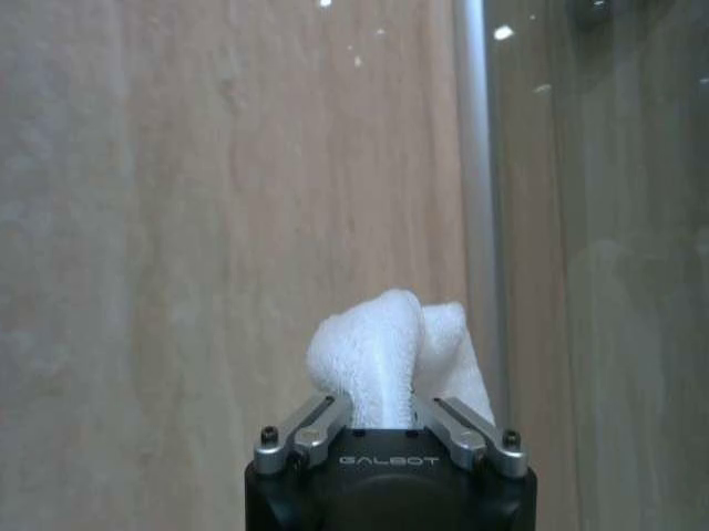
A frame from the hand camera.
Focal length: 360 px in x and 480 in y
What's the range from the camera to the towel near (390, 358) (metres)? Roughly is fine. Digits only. 0.16
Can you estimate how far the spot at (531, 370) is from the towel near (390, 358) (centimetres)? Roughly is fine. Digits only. 39
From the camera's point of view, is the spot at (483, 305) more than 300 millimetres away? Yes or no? yes
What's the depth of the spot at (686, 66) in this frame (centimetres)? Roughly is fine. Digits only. 37
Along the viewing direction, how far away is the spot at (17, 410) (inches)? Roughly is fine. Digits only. 7
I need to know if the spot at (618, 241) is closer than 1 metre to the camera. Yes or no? yes
